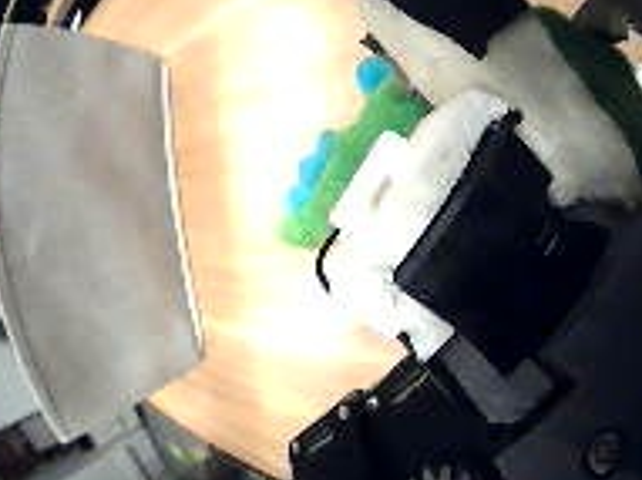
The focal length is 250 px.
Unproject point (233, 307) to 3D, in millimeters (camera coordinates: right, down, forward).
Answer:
(-74, 58, 204)

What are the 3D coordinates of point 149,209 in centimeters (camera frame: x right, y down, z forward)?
(-14.1, -2.7, 18.0)

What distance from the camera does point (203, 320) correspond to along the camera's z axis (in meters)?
0.225

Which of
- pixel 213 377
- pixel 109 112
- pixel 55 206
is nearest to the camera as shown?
pixel 55 206

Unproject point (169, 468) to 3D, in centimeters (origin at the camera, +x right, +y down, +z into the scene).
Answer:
(-190.9, 320.1, 226.0)

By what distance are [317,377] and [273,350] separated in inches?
1.64

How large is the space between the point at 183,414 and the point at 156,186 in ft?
1.089

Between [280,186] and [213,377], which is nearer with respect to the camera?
[280,186]

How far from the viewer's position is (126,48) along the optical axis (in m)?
0.146

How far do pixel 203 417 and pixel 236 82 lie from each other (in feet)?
1.259

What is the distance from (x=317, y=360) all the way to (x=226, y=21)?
0.280m

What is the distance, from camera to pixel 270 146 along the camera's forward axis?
165 mm

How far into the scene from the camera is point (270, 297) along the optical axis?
187mm

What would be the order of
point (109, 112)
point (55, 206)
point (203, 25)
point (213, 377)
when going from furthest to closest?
point (213, 377), point (203, 25), point (109, 112), point (55, 206)

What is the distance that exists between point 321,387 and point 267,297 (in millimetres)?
84

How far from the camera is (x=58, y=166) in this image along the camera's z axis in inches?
4.27

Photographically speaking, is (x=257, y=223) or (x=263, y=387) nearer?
(x=257, y=223)

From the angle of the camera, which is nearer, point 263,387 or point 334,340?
point 334,340

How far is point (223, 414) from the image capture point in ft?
0.803

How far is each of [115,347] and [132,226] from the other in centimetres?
9.8

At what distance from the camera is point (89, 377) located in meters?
0.119

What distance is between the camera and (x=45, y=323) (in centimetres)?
9.6

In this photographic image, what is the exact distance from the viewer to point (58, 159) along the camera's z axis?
0.355ft
